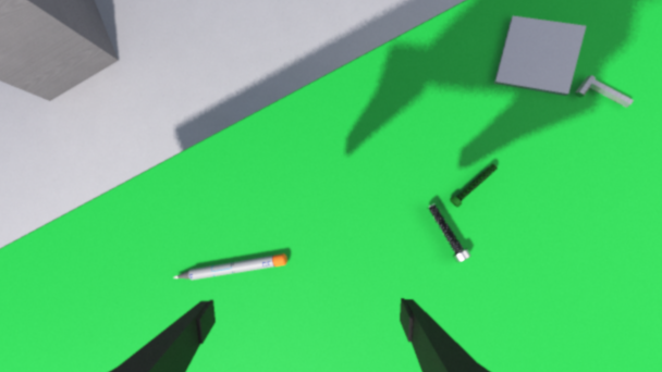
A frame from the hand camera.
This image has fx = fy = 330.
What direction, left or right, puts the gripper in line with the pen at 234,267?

left

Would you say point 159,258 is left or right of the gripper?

left

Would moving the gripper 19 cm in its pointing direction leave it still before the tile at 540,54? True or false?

false

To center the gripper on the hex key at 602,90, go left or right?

right

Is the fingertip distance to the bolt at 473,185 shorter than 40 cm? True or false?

true

